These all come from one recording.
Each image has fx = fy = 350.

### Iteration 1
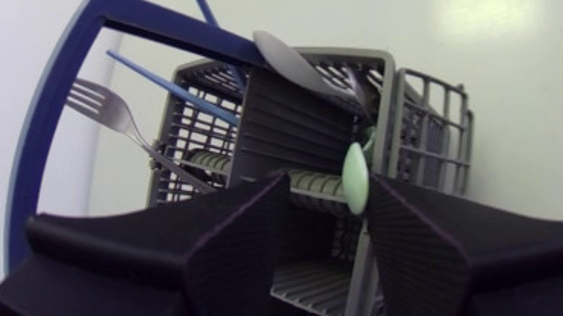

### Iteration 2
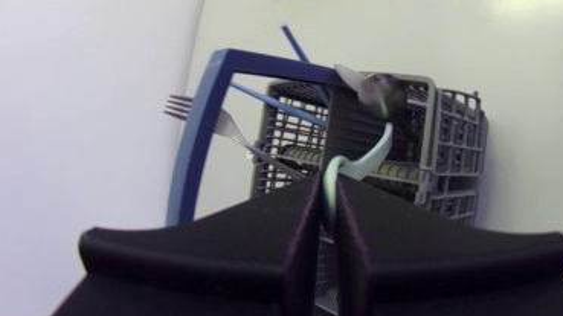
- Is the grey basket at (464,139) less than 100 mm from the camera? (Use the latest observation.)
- no
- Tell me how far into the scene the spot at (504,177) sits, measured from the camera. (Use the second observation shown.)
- 236 mm
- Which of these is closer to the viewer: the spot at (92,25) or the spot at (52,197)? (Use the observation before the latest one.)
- the spot at (92,25)
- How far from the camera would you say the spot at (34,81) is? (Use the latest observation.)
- 511 mm
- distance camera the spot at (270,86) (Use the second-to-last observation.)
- 174 mm
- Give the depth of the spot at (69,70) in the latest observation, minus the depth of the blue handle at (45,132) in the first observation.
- 464 mm
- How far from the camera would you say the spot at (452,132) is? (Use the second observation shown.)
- 186 mm
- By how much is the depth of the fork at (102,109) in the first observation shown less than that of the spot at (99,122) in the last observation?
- 400 mm
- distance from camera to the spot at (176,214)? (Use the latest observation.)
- 165 mm
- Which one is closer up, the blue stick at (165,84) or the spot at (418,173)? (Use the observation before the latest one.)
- the spot at (418,173)
